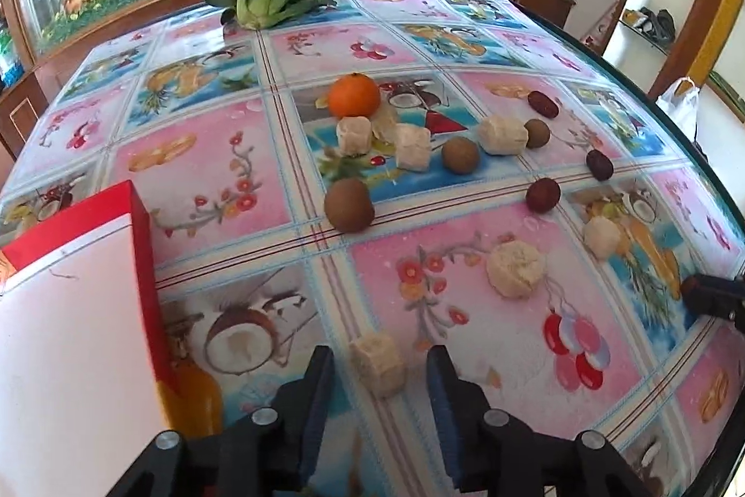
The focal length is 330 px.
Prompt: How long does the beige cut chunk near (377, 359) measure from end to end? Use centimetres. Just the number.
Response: 2.6

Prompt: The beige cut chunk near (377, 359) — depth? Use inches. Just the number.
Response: 4.7

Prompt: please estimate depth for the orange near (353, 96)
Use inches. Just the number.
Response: 7.1

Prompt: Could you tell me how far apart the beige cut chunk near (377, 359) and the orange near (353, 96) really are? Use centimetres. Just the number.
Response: 15.4

